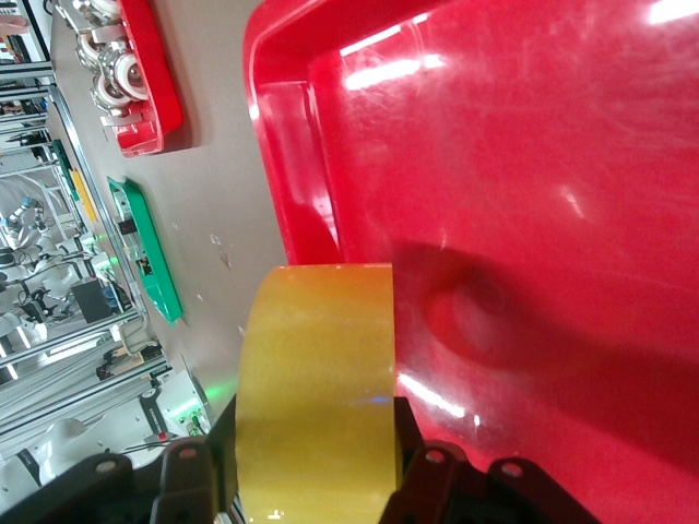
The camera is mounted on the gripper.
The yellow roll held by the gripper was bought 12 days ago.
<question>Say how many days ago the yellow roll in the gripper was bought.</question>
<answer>The yellow roll was bought 12 days ago.</answer>
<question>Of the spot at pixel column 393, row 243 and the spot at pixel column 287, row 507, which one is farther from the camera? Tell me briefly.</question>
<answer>the spot at pixel column 393, row 243</answer>
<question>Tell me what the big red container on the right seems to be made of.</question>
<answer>It seems to be made of shiny, smooth plastic.</answer>
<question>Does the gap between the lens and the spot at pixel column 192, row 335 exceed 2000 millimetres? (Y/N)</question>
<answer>N.</answer>
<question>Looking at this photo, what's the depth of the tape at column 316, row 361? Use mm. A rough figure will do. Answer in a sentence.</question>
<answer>The tape at column 316, row 361 sits about 131 millimetres away.</answer>
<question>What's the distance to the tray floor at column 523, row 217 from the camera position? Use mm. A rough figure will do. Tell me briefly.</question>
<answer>Somewhere near 153 millimetres.</answer>
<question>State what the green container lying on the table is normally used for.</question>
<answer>Holding small items</answer>
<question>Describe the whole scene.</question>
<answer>A gripper holds a wide yellow roll in front of a large, glossy red tray. Behind it is a grey-brown work surface with a smaller red tray of metal and white parts and a green tray. White robot arms and metal framing fill the background at the left.</answer>
